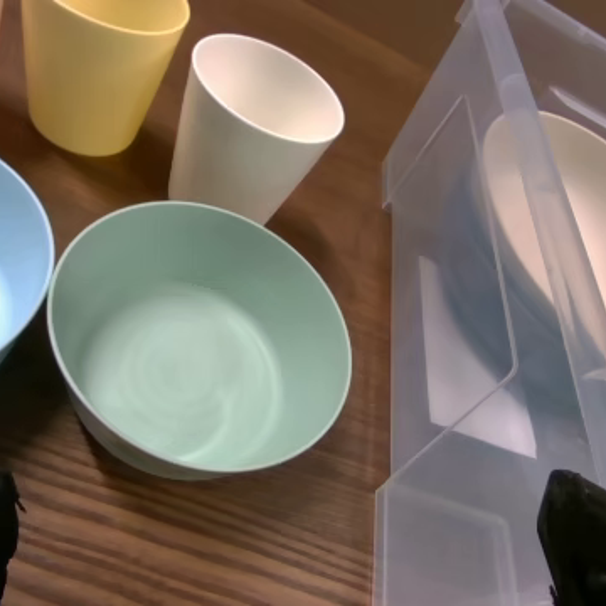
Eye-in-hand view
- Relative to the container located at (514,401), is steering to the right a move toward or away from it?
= toward
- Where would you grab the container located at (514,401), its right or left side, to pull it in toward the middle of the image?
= left
